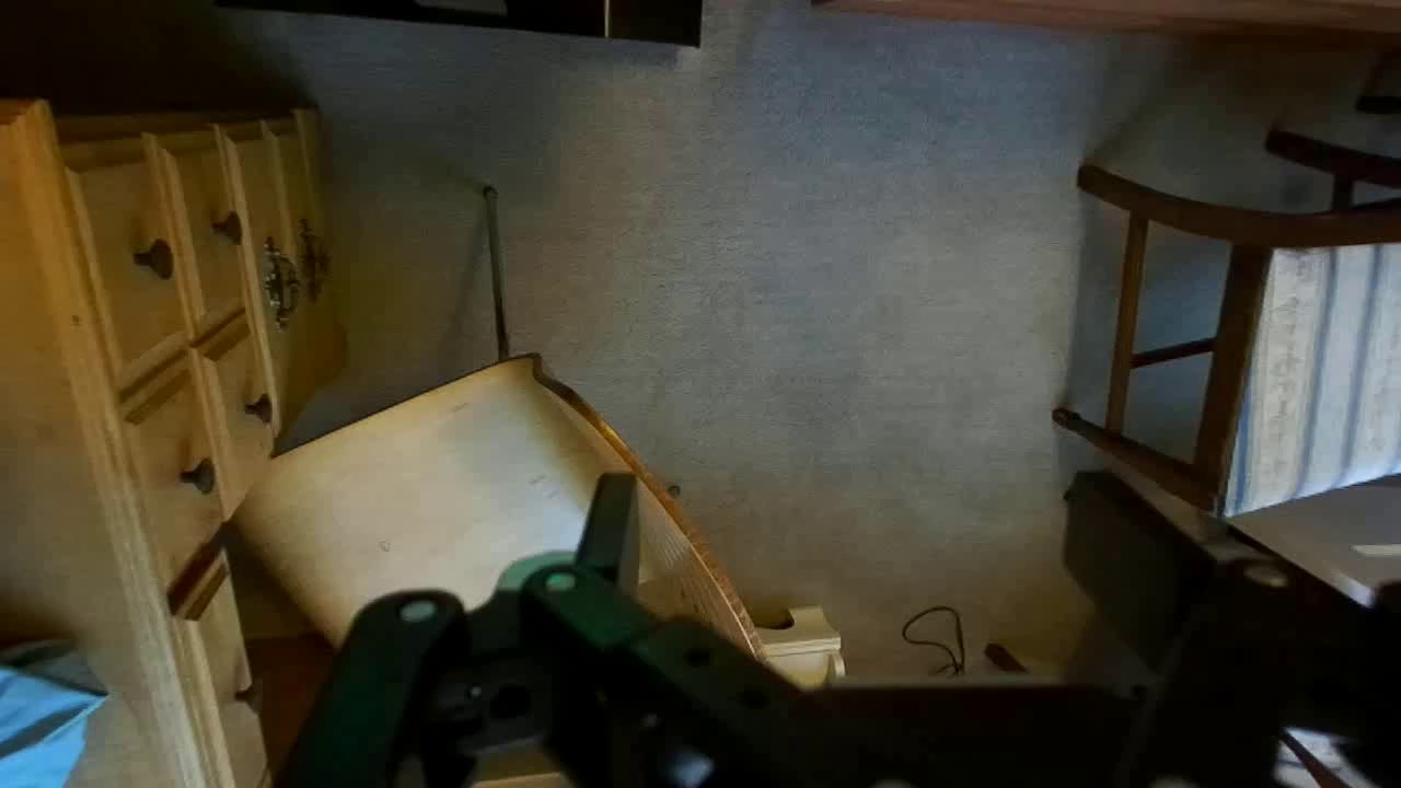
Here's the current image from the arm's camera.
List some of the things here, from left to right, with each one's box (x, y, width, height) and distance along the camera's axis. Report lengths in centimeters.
- light blue cloth: [0, 640, 106, 148]; 55.5 cm
- wooden drawer cabinet: [0, 101, 341, 687]; 63.7 cm
- wooden chair: [234, 356, 526, 297]; 99.3 cm
- wooden chair: [1053, 131, 348, 384]; 114.3 cm
- dark wooden furniture: [1053, 130, 348, 382]; 108.4 cm
- light blue cloth: [1221, 245, 180, 272]; 116.0 cm

